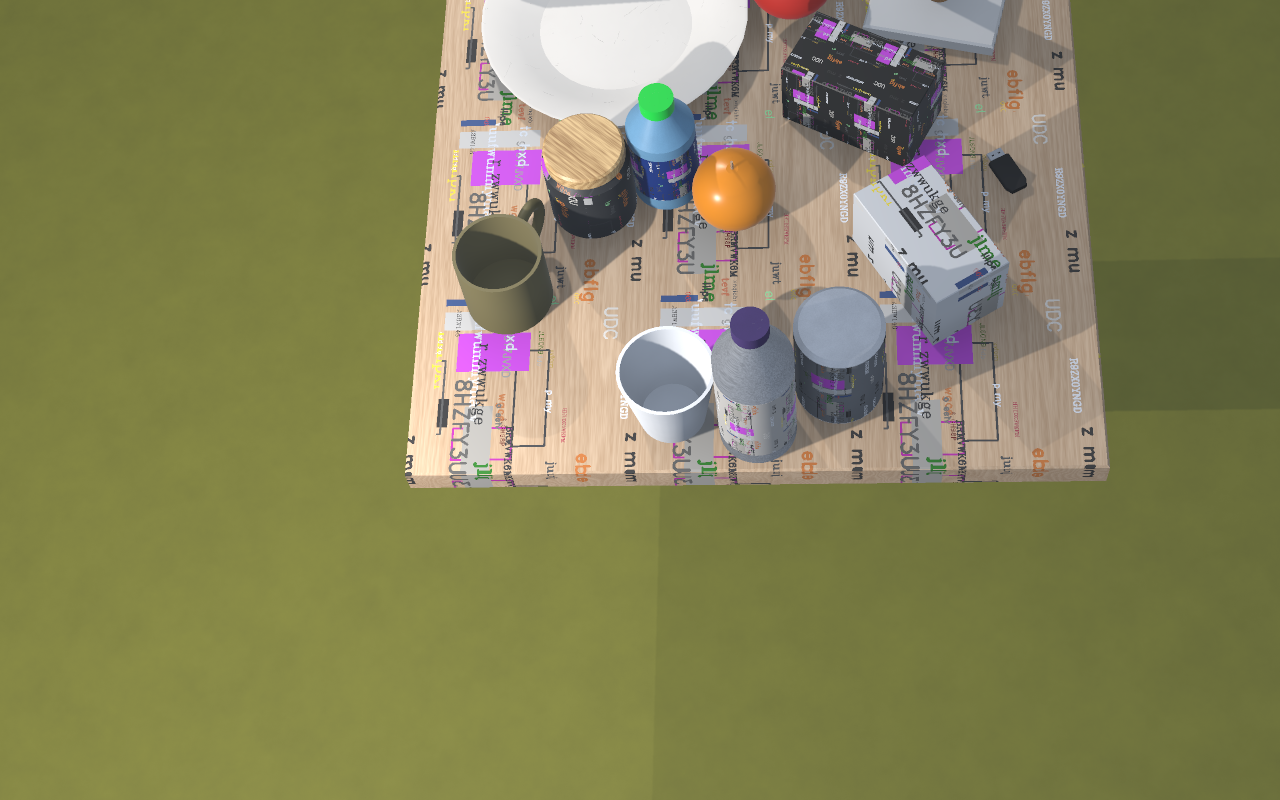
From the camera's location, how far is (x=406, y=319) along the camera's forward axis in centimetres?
257.6

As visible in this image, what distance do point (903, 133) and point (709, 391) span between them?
1.008 feet

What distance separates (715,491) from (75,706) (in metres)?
0.820

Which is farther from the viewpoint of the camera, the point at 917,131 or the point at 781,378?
the point at 917,131

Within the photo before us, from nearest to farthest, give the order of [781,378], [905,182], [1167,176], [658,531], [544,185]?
[781,378] < [905,182] < [544,185] < [658,531] < [1167,176]

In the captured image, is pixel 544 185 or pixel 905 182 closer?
pixel 905 182

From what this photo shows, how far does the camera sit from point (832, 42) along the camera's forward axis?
67.88 inches

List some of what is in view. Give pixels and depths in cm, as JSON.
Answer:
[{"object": "cup", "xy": [667, 381], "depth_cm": 166.7}, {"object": "can", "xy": [839, 354], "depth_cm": 155.0}]

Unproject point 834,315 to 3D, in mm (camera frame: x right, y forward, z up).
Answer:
(155, 1566, 67)

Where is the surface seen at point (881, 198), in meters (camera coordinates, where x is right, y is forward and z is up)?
(0.203, 1.650, 0.169)

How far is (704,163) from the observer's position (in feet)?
5.586

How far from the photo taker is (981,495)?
2394 mm

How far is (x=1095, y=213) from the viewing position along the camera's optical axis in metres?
2.554

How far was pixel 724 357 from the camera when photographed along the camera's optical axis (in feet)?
4.976

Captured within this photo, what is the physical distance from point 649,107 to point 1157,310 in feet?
3.501

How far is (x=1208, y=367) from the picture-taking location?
244.3cm

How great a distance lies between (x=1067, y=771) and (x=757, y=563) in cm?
43.6

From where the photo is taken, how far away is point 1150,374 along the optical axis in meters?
2.446
